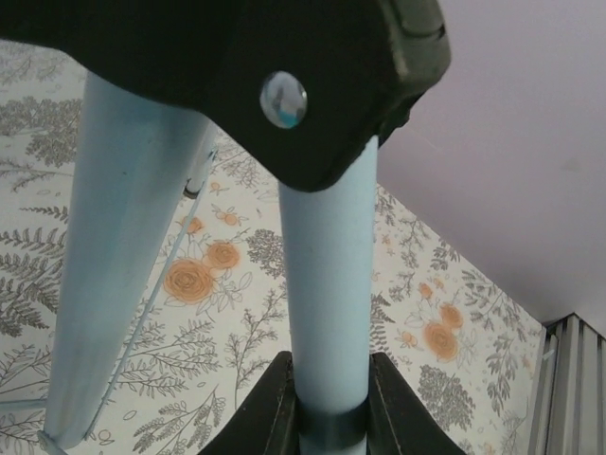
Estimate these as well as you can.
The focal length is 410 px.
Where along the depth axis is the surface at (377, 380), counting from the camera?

Approximately 7.4 cm

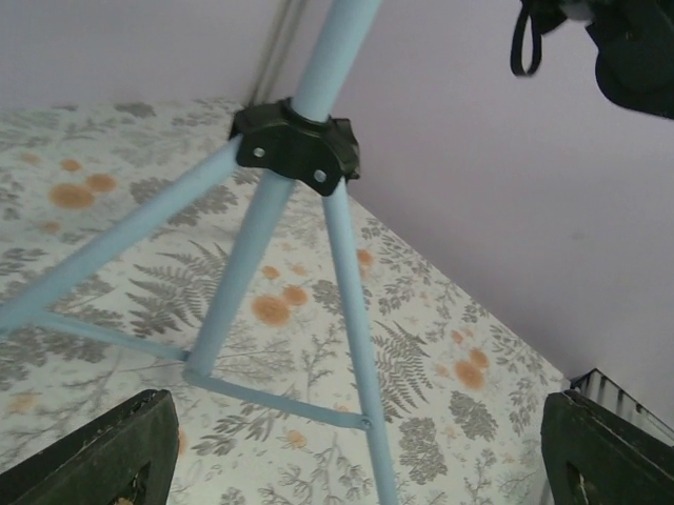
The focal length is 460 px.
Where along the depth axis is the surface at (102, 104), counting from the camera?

Approximately 62.7 cm

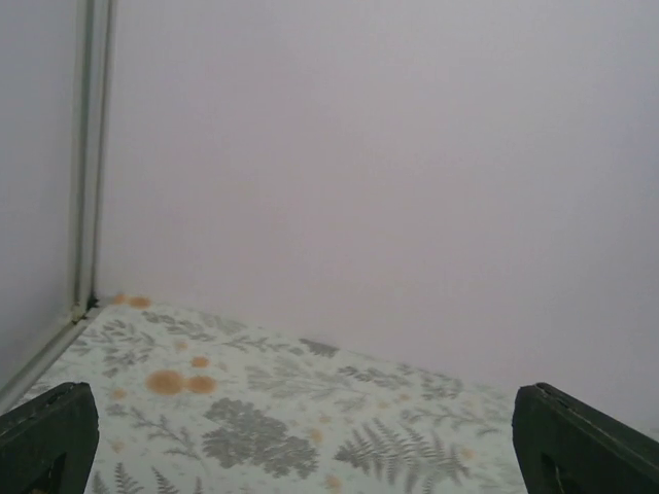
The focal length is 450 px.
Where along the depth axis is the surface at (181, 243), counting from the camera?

Approximately 59.1 cm

